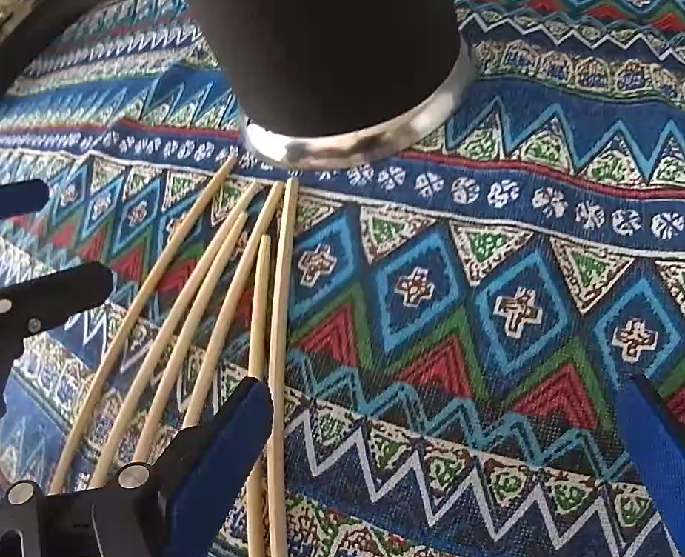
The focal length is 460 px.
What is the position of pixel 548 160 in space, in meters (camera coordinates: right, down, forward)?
(0.074, -0.043, 0.150)

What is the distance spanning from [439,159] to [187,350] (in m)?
0.120

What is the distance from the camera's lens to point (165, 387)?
0.510 ft

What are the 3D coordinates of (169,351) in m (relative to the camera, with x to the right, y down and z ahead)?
(-0.068, 0.028, 0.166)

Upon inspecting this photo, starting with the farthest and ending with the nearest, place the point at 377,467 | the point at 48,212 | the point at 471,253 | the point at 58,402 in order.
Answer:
1. the point at 48,212
2. the point at 58,402
3. the point at 471,253
4. the point at 377,467

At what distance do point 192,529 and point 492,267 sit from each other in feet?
0.375

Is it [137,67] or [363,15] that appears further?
[137,67]

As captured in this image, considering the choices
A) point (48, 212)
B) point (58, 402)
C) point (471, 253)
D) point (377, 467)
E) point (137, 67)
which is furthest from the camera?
point (137, 67)

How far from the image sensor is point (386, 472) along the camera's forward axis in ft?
0.400

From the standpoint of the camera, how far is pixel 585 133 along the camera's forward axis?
153 mm

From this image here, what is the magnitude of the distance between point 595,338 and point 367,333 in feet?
0.231

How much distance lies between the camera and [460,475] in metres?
0.114

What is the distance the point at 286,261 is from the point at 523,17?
17.7 cm

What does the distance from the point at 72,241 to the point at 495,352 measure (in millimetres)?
222

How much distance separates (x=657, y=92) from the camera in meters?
0.148

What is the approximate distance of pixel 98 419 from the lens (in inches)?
6.38

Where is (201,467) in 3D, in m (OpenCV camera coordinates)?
(-0.029, 0.036, 0.080)

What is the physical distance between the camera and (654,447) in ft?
0.254

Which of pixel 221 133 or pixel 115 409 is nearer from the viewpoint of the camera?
pixel 115 409

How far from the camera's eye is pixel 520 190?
14.8 cm

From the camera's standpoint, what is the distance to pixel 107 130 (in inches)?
10.07

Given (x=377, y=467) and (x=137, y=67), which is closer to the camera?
(x=377, y=467)

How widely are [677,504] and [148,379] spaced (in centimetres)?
17.0
